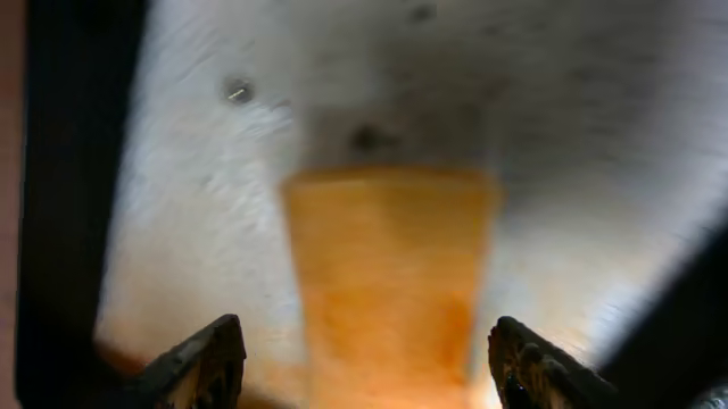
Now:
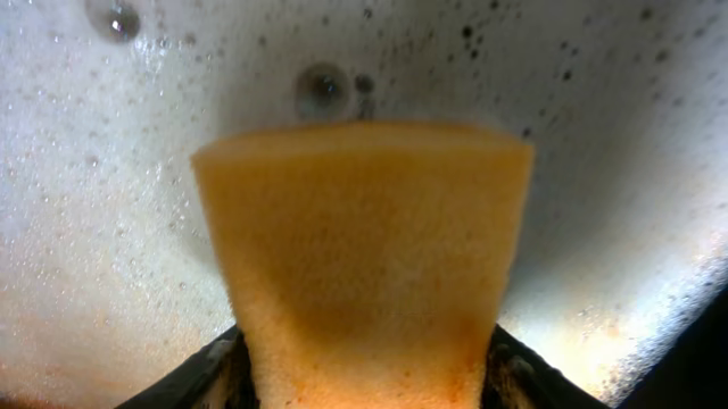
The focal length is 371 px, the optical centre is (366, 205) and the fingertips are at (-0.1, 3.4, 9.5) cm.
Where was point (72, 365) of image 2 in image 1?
[161, 323]
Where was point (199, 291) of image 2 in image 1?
[268, 276]
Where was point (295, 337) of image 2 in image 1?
[336, 311]
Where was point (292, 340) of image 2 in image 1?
[335, 312]
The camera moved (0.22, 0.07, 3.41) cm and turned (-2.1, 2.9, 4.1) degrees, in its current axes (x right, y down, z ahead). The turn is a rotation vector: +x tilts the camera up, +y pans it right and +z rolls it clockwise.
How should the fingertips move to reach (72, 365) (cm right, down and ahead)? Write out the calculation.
In image 1: (161, 323)
Lens distortion: small
Without the rotation = (161, 323) rotated by (2.1, -2.9, -4.1) degrees = (147, 327)
Disparity in x = 147 − 72 = 75 px
Pixels from centre = 147 − 366 = -219 px
Depth = (focal length × move right − pixels from centre × move ahead) ÷ disparity = (371 × 0.22 − (-219) × 3.41) ÷ 75 = (81.62 − (-746.79)) ÷ 75 = 828.41 ÷ 75 = 11.0 cm
Right of the camera ≈ -8.8 cm
Down from the camera ≈ 4.9 cm
From the fingertips = (right, down, depth) − fingertips = (-8.8, 4.9, 11.0) − (-0.1, 3.4, 9.5) = (-8.7, 1.5, 1.5) cm
Between the fingers? no
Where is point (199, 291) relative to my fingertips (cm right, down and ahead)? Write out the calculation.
In image 1: (268, 276)
Lens distortion: small
Without the rotation = (268, 276) rotated by (2.1, -2.9, -4.1) degrees = (253, 270)
Disparity in x = 253 − 199 = 54 px
Pixels from centre = 253 − 366 = -113 px
Depth = (focal length × move right − pixels from centre × move ahead) ÷ disparity = (371 × 0.22 − (-113) × 3.41) ÷ 54 = (81.62 − (-385.33)) ÷ 54 = 466.95 ÷ 54 = 8.6 cm
Right of the camera = (x − centre x) × depth ÷ focal length = (199 − 366) × 8.6 ÷ 371 = -3.9 cm
Down from the camera = (y − centre y) × depth ÷ focal length = (291 − 205) × 8.6 ÷ 371 = 2.0 cm
From the fingertips = (right, down, depth) − fingertips = (-3.9, 2.0, 8.6) − (-0.1, 3.4, 9.5) = (-3.8, -1.4, -0.9) cm
Between the fingers? maybe
